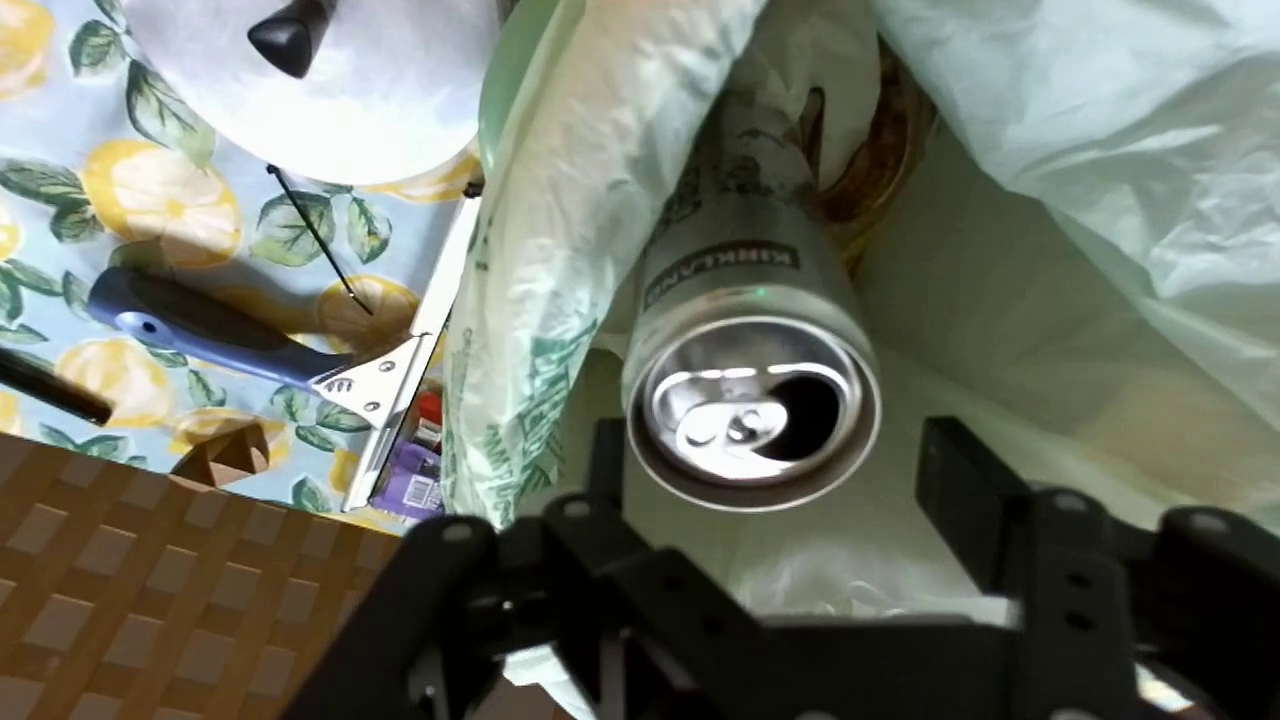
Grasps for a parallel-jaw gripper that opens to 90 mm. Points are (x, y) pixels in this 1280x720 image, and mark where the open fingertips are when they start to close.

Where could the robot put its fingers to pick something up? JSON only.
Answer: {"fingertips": [[205, 419], [236, 484]]}

